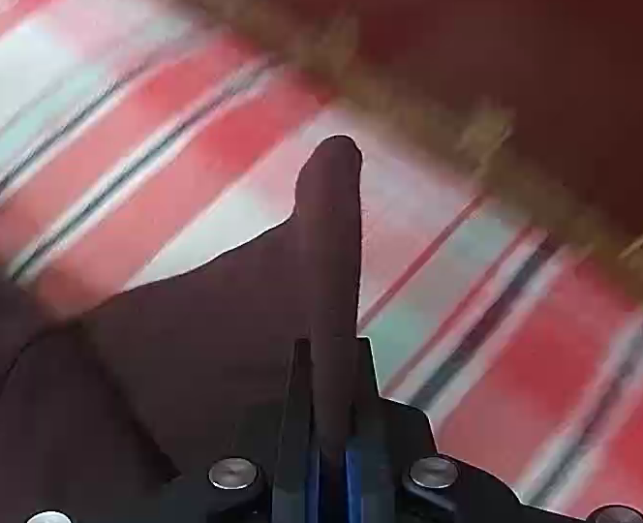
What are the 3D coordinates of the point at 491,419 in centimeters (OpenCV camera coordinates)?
(5.2, 5.0, 17.8)

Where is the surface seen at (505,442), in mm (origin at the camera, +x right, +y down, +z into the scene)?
(56, 57, 174)

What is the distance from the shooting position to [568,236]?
0.205 meters

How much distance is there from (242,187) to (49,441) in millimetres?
119

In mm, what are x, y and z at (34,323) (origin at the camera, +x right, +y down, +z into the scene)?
(-101, 24, 193)

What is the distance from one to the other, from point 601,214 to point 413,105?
84 mm

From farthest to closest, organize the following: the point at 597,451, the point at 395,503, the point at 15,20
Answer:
the point at 15,20 > the point at 597,451 > the point at 395,503

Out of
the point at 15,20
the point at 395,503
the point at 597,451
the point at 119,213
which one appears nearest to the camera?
the point at 395,503

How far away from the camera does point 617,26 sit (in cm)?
14.2

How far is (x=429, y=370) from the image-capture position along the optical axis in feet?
0.614

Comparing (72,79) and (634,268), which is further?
(72,79)

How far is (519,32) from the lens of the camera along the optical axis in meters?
0.168

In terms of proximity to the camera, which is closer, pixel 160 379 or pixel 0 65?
pixel 160 379

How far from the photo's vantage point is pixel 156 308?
0.194 metres

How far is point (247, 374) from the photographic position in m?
0.180

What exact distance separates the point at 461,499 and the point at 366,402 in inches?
1.10

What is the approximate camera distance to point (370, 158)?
0.754 ft

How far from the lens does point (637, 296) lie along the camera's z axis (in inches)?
7.62

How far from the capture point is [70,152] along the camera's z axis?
0.248 meters

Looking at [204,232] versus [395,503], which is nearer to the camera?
[395,503]

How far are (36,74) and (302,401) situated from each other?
261mm

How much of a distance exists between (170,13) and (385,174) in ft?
0.524

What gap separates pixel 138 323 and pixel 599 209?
0.160m
